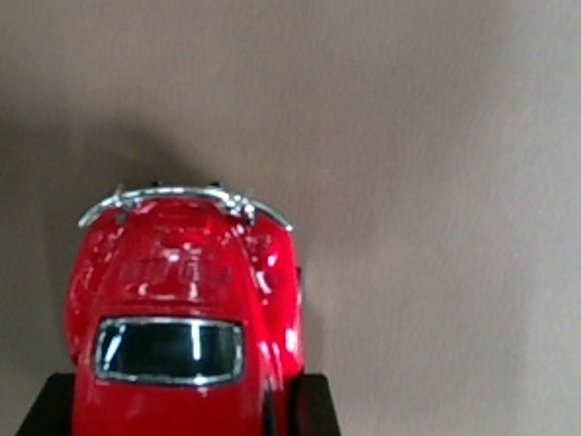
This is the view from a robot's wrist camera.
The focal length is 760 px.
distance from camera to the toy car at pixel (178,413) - 127 millimetres
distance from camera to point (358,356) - 161 millimetres
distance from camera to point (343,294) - 156 millimetres
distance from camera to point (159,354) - 127 millimetres
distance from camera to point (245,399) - 130 millimetres
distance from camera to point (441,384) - 161 millimetres
